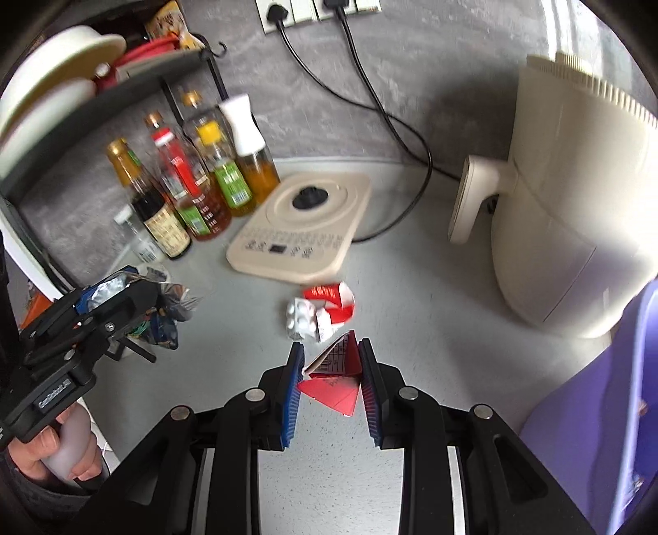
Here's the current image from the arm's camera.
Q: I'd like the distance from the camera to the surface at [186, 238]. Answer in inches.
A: 15.8 inches
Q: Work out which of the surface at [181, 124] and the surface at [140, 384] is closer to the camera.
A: the surface at [140, 384]
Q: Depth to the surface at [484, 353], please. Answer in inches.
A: 8.4 inches
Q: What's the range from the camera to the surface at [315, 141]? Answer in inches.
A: 15.3 inches
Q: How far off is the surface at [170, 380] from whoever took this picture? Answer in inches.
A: 10.2 inches
